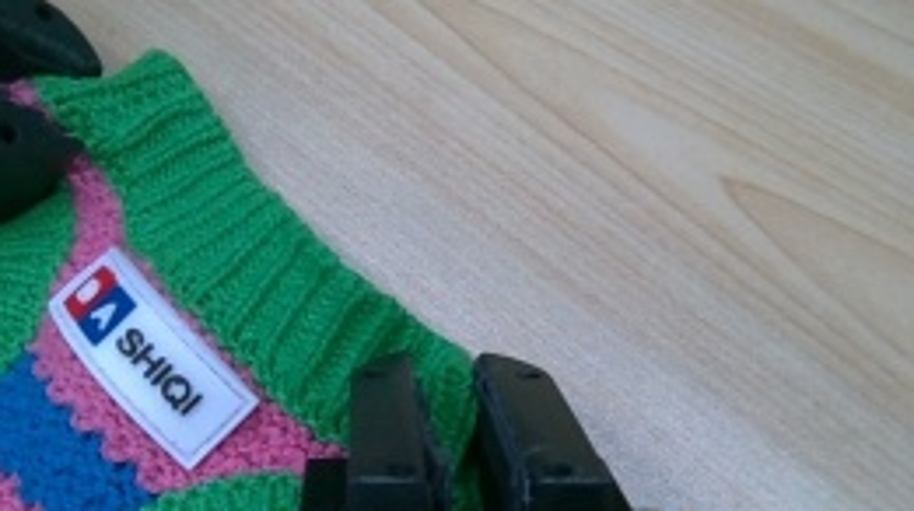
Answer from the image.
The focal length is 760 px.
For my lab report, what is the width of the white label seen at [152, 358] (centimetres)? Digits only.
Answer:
1.3
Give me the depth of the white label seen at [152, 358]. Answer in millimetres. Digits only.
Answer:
99
